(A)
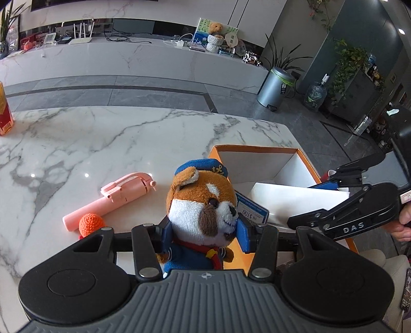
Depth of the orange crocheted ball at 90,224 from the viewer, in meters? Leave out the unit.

0.230

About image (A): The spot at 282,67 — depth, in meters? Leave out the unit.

1.662

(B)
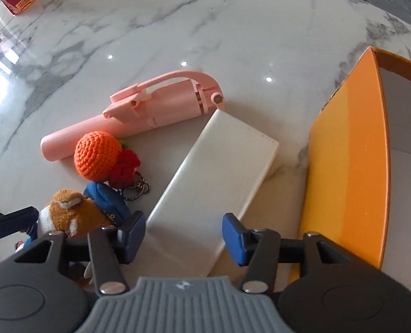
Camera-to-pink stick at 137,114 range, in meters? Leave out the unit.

0.182

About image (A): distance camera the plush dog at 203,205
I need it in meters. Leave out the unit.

0.125

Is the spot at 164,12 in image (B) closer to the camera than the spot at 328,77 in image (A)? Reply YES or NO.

YES

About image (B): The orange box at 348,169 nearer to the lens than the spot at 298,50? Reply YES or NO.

YES

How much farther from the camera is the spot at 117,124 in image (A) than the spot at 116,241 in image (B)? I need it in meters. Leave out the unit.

0.334

